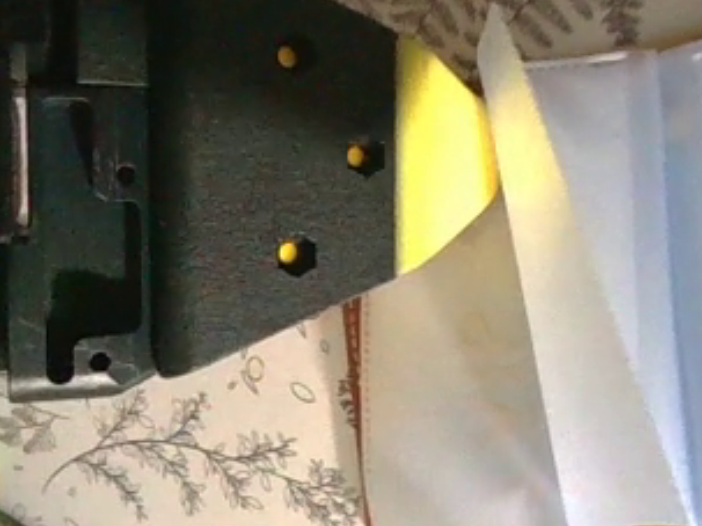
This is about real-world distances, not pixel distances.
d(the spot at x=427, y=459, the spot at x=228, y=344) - 9 cm.
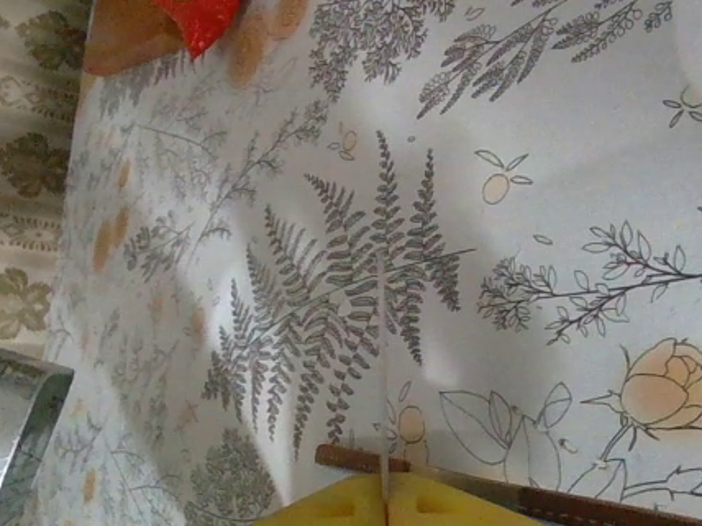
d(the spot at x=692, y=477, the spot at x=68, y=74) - 73 cm.
